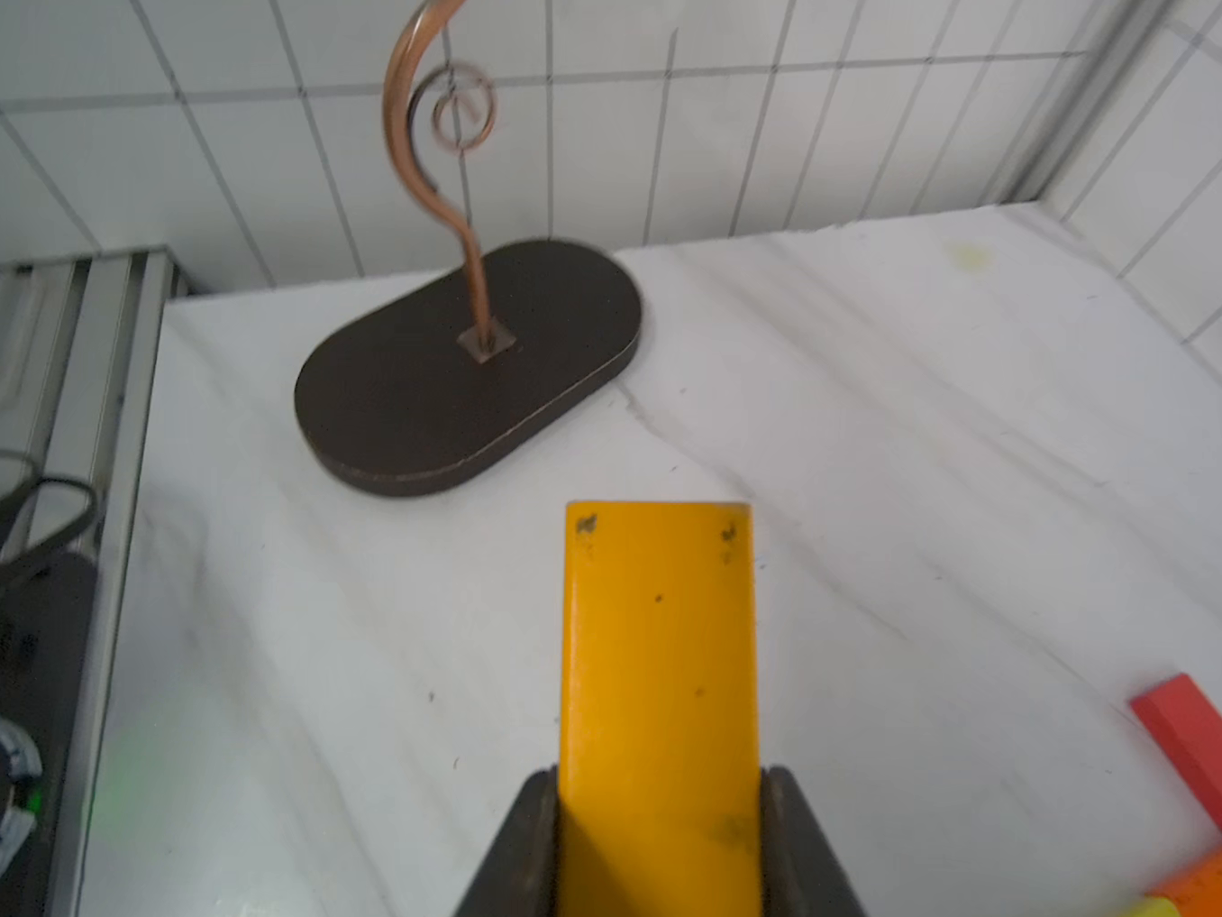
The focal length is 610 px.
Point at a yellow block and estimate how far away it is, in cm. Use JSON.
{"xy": [661, 747], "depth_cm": 8.3}
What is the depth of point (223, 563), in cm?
28.5
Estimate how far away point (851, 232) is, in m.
0.492
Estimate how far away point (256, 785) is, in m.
0.239
